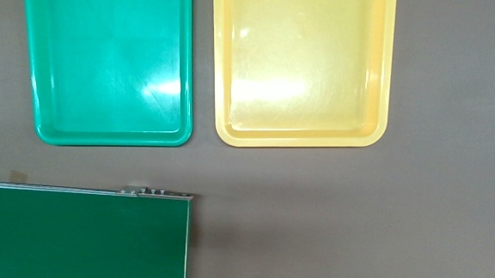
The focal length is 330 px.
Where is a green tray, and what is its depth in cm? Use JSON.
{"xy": [110, 35], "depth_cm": 52.5}
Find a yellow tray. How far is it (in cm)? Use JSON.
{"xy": [302, 41], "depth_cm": 51.7}
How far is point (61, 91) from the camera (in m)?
0.541
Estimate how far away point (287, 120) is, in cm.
53.9
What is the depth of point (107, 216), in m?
0.499
